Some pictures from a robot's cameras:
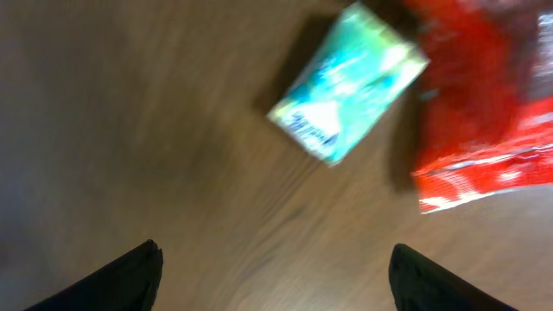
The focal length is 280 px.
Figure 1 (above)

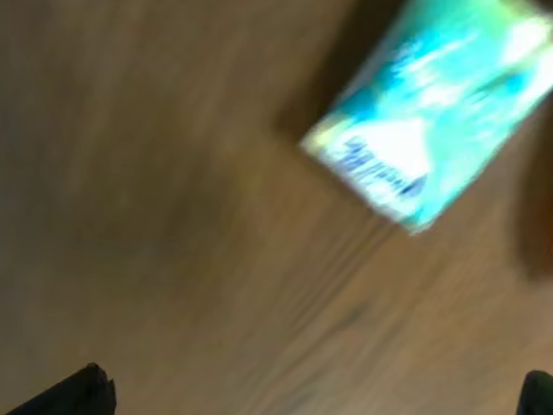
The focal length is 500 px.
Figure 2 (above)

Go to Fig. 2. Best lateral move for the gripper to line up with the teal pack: right.
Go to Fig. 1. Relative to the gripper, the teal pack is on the right.
